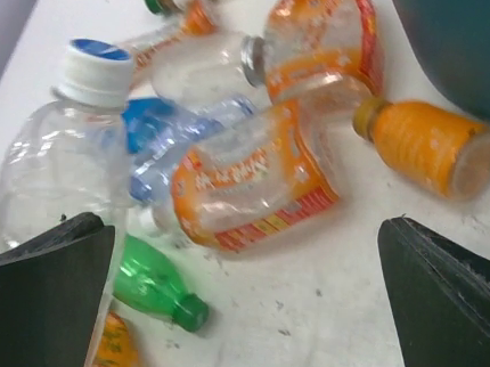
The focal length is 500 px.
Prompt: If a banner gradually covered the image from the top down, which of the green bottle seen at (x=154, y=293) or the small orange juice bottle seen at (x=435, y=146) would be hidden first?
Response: The small orange juice bottle.

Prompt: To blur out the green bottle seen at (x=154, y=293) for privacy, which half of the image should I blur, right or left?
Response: Left.

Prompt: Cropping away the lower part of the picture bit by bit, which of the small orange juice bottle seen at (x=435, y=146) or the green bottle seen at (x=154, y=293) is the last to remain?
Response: The small orange juice bottle.

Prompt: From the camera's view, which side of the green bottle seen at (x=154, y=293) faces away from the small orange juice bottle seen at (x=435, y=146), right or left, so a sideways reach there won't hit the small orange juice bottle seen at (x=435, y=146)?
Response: Left.

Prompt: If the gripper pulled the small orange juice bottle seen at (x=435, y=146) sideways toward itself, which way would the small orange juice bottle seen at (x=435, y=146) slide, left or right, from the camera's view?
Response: Left.

